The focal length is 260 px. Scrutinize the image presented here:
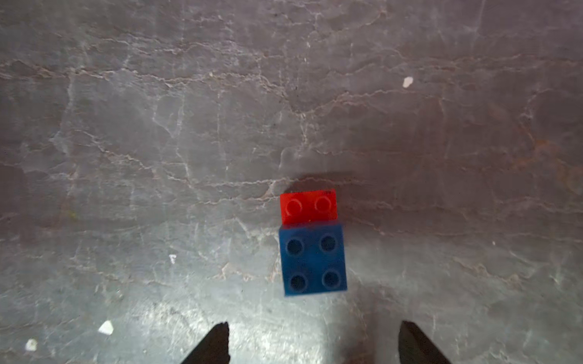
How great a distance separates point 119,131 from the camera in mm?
173

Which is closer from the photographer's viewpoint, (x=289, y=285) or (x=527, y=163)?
(x=289, y=285)

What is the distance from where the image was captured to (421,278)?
16.0 centimetres

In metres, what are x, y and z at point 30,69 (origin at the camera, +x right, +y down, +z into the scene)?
(-0.161, -0.064, 0.177)

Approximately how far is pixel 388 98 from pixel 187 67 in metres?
0.128

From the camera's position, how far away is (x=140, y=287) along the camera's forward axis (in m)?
0.170

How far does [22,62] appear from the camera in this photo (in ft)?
0.581

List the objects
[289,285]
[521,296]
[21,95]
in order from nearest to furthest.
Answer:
[289,285], [521,296], [21,95]

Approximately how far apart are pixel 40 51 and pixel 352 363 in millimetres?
269

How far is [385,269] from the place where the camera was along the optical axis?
0.161 metres

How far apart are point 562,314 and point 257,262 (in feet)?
0.664

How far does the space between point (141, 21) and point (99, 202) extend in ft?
0.357

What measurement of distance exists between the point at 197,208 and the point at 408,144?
139 mm

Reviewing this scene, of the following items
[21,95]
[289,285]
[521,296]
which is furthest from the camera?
[21,95]

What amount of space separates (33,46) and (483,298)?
322mm

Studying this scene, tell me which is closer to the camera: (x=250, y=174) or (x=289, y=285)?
(x=289, y=285)

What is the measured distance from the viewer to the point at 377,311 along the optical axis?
0.528ft

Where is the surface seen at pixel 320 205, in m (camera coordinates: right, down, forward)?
(0.016, 0.012, 0.142)

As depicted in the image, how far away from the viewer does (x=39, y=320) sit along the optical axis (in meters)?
0.173

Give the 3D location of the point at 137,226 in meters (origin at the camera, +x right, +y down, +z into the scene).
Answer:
(-0.096, 0.027, 0.171)

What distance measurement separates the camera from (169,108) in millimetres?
171

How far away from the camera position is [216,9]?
0.560 ft
